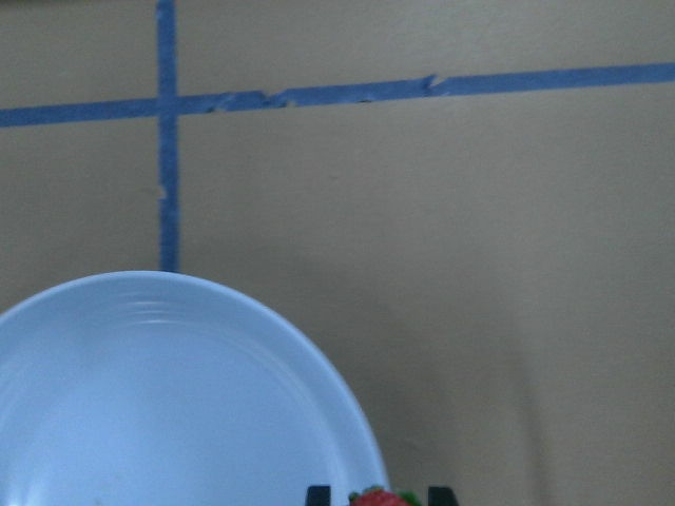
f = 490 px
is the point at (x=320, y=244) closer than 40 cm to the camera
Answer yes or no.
Yes

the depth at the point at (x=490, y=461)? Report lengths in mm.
About 214 mm.

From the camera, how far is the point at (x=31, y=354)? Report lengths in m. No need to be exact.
Roughly 0.21 m from the viewpoint.

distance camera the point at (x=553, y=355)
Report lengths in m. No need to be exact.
The camera is 0.22 m from the point at (x=553, y=355).

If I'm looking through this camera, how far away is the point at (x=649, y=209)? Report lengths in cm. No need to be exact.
Looks like 22 cm.

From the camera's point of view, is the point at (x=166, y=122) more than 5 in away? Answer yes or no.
Yes

